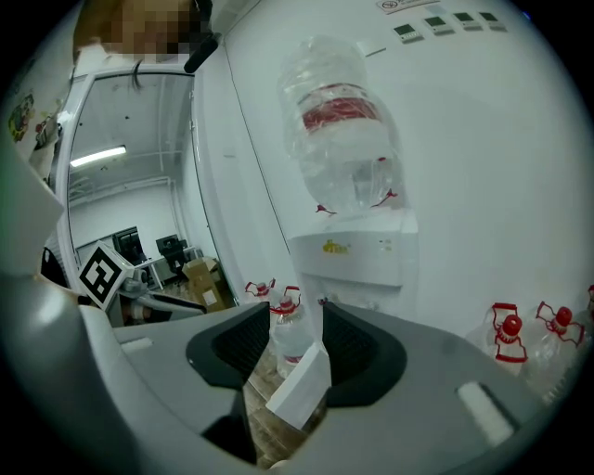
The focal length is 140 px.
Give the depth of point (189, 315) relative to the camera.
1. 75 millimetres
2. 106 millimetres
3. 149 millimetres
3
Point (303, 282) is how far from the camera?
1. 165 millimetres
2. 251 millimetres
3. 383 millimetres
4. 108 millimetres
3
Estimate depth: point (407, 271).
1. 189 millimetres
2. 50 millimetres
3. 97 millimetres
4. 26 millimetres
1
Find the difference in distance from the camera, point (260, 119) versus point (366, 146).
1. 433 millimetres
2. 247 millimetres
1
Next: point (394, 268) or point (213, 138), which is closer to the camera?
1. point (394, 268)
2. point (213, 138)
1
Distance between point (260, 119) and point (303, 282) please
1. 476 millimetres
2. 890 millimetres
2
